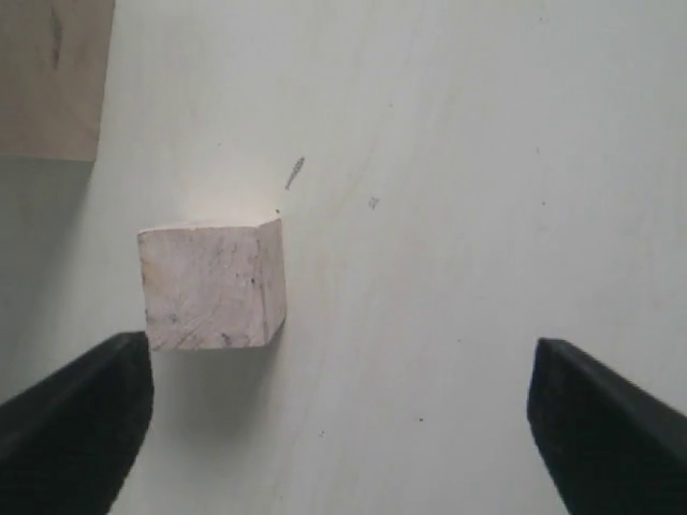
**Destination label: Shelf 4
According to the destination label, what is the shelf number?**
Shelf 4.

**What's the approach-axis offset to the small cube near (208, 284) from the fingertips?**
2.0 inches

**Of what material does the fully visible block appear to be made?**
The block appears to be made of wood.

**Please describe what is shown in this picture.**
The picture shows a pale wooden block on a whitish surface, with part of another block at the upper left and two dark gripper fingers at the lower edges.

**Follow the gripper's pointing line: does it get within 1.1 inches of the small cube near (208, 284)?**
No

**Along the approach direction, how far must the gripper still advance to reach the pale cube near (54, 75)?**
3.1 inches

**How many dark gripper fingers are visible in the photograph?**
Two gripper fingers.

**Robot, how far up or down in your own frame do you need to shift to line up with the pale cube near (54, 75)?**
Up by 2.3 inches

